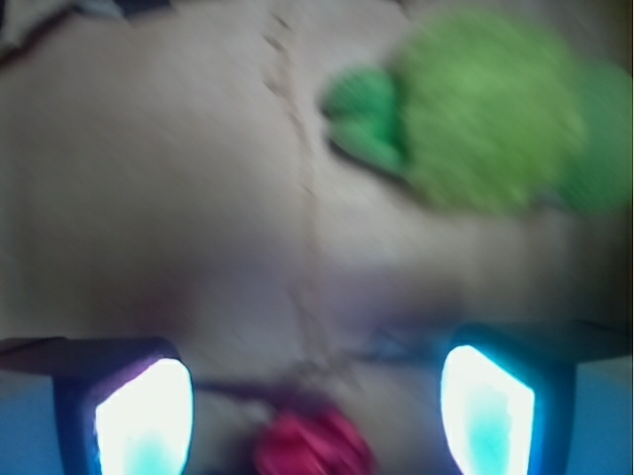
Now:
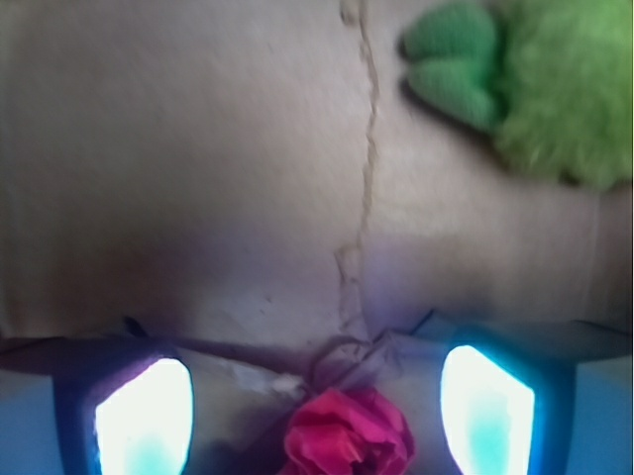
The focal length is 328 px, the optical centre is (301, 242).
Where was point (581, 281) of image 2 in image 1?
[516, 295]
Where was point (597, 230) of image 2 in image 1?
[525, 247]
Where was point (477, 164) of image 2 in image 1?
[403, 201]
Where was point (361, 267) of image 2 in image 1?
[309, 301]
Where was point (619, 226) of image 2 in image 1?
[547, 241]
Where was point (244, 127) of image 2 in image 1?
[194, 188]
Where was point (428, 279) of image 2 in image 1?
[371, 306]
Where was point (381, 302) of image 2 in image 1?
[331, 330]
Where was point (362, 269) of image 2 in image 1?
[310, 302]
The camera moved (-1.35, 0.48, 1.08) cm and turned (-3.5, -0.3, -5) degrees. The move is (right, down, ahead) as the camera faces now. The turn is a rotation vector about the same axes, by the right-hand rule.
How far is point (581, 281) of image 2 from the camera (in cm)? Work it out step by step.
Same point in image 1: (516, 295)
Lens distortion: too large to triangulate
Depth ≈ 8.2 cm
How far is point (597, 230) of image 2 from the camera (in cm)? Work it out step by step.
Same point in image 1: (525, 247)
Lens distortion: too large to triangulate
Depth ≈ 8.0 cm
